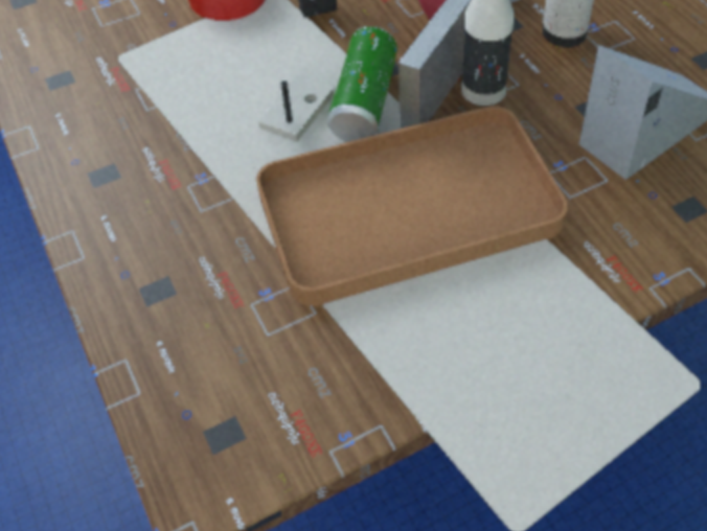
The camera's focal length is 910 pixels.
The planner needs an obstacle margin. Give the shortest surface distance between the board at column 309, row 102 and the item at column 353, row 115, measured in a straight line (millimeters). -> About 11 millimeters.
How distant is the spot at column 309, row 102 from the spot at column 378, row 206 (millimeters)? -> About 168 millimeters.
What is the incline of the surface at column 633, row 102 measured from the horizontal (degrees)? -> About 90 degrees.
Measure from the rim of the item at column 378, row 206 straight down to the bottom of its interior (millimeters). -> About 21 millimeters.
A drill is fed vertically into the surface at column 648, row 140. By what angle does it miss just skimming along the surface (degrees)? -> About 0 degrees.
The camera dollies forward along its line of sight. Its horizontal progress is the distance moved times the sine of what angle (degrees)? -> About 37 degrees.
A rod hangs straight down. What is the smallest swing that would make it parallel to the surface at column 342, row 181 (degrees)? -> About 90 degrees.
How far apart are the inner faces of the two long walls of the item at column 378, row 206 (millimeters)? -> About 157 millimeters.
